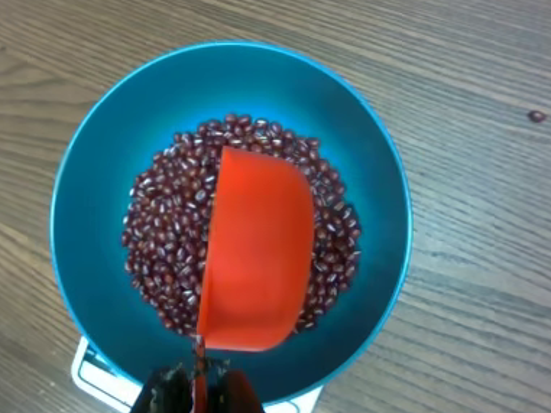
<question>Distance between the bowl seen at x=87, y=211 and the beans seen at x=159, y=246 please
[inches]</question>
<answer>Roughly 1.7 inches</answer>
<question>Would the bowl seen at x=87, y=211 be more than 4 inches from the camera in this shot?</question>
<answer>Yes</answer>
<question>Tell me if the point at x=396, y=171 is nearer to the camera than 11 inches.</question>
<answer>Yes</answer>
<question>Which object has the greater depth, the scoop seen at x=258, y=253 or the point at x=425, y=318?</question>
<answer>The point at x=425, y=318</answer>
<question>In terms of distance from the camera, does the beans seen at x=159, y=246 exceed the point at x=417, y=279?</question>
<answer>No</answer>
